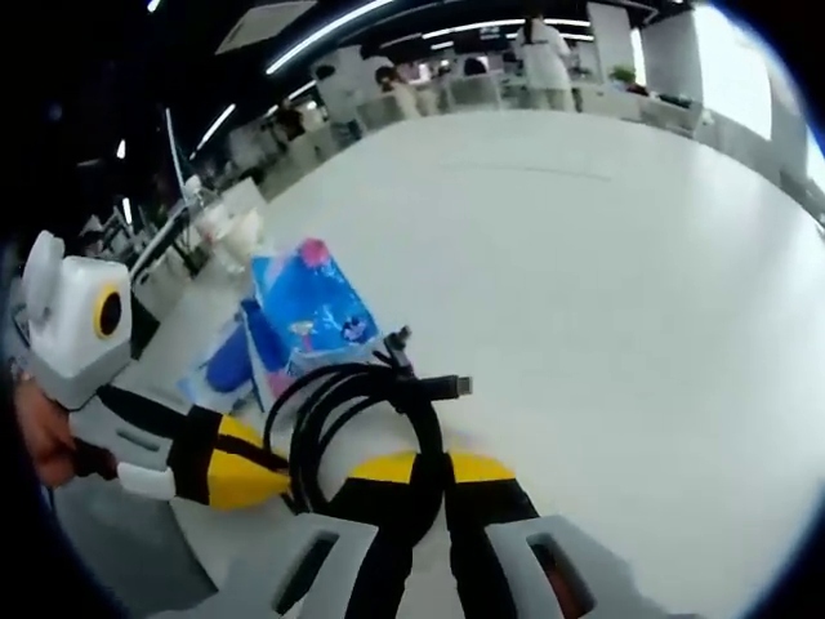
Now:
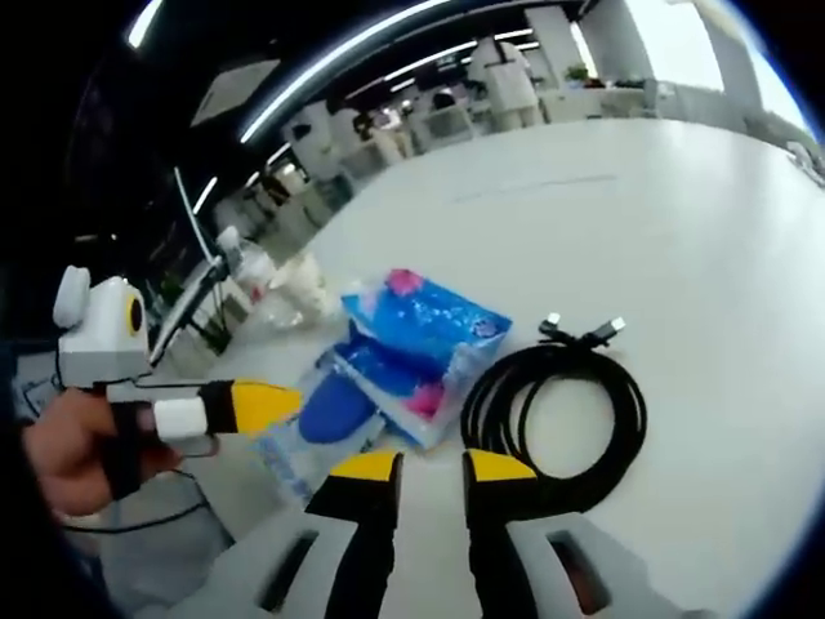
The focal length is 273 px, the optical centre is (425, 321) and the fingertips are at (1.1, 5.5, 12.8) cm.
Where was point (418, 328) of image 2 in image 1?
[298, 309]
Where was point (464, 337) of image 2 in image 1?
[330, 333]
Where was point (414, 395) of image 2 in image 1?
[276, 372]
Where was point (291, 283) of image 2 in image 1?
[232, 237]
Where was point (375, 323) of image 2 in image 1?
[270, 293]
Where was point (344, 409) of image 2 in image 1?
[235, 366]
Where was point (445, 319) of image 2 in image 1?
[323, 307]
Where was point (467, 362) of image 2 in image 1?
[307, 361]
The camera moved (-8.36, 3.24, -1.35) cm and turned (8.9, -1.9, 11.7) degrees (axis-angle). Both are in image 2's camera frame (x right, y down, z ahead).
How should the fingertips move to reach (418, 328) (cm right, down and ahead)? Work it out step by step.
Match in image 1: (298, 309)
Lens distortion: too large to triangulate
Estimated depth ~ 20.7 cm
Right of the camera = (x - centre x) * depth / focal length = (418 - 425) * 20.7 / 273 = -0.5 cm
Down from the camera = (y - centre y) * depth / focal length = (328 - 321) * 20.7 / 273 = 0.5 cm
Offset = (right, down, depth) - fingertips = (-0.5, 0.5, 20.7) - (1.1, 5.5, 12.8) = (-1.6, -5.0, 7.9) cm
Between the fingers? no
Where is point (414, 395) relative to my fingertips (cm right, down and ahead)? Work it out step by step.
Match in image 1: (276, 372)
Lens distortion: too large to triangulate
Estimated depth ~ 18.4 cm
Right of the camera = (x - centre x) * depth / focal length = (414 - 425) * 18.4 / 273 = -0.7 cm
Down from the camera = (y - centre y) * depth / focal length = (395 - 321) * 18.4 / 273 = 5.0 cm
Offset = (right, down, depth) - fingertips = (-0.7, 5.0, 18.4) - (1.1, 5.5, 12.8) = (-1.8, -0.5, 5.6) cm
Between the fingers? no
